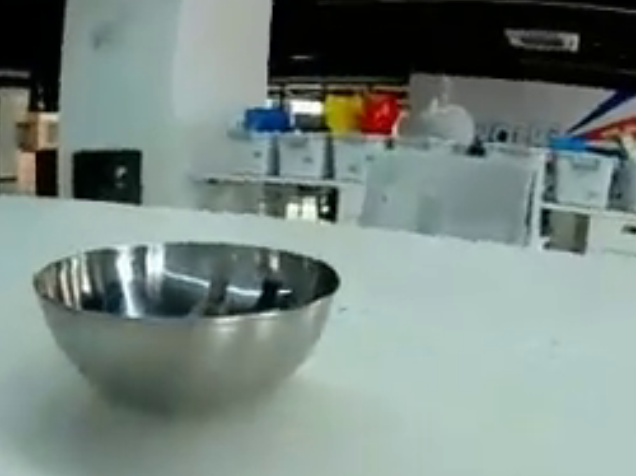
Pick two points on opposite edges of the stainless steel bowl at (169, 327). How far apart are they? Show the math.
Real size ≈ 16.3 cm
Edges: (49, 327), (324, 327)
Size in pixels = 324 − 49 = 275 px
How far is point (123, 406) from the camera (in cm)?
34.5
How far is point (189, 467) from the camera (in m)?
0.28
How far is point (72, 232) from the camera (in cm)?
101.2
